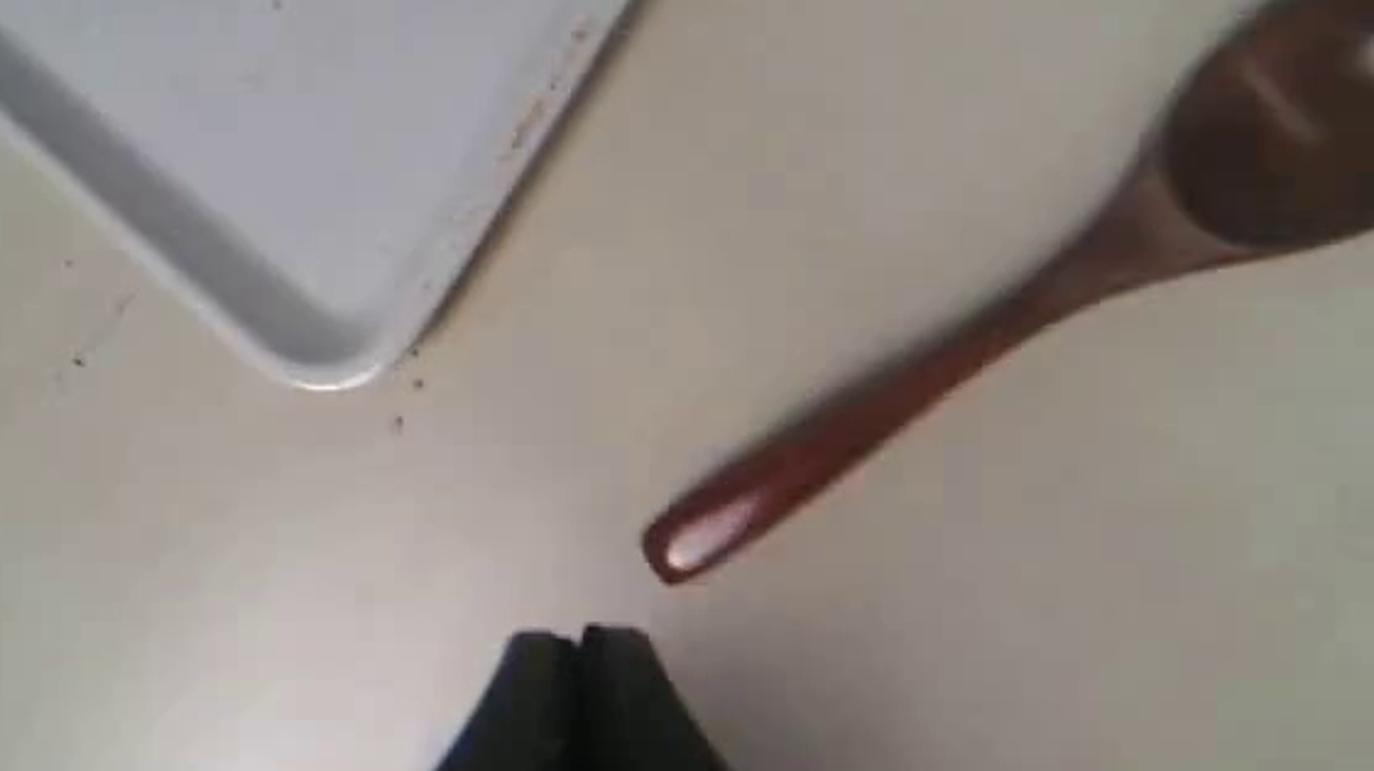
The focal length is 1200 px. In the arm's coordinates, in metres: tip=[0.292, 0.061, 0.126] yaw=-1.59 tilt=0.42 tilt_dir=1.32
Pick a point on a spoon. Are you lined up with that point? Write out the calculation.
Spoon: at (1257, 170)
Spot straight below the gripper: (851, 387)
Offset right in the image: about 0.067 m
Offset up in the image: about 0.047 m
Image right, in the arm's axes = (cos(yaw), sin(yaw)) = (cos(-1.59), sin(-1.59)) = (-0.019, -1.000)
Image up, in the arm's axes = (-sin(yaw), cos(yaw)) = (1.000, -0.019)
Move = offset right * image right + offset up * image up = 0.067 * (-0.019, -1.000) + 0.047 * (1.000, -0.019) = (0.046, -0.068) m
Goal = tip + move = (0.292, 0.061) + (0.046, -0.068) = (0.338, -0.007) m
Length of the move = sqrt(0.046^2 + (-0.068)^2) = 0.082 m
Lined up (within 0.02 m)? 0.082 >= 0.02, so no
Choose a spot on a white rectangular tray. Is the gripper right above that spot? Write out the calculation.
White rectangular tray: at (300, 67)
Spot straight below the gripper: (851, 387)
Offset right in the image: about -0.135 m
Offset up in the image: about 0.060 m
Image right, in the arm's axes = (cos(yaw), sin(yaw)) = (cos(-1.59), sin(-1.59)) = (-0.019, -1.000)
Image up, in the arm's axes = (-sin(yaw), cos(yaw)) = (1.000, -0.019)
Move = offset right * image right + offset up * image up = -0.135 * (-0.019, -1.000) + 0.060 * (1.000, -0.019) = (0.063, 0.134) m
Goal = tip + move = (0.292, 0.061) + (0.063, 0.134) = (0.355, 0.195) m
Length of the move = sqrt(0.063^2 + 0.134^2) = 0.148 m
Lined up (within 0.02 m)? 0.148 >= 0.02, so no
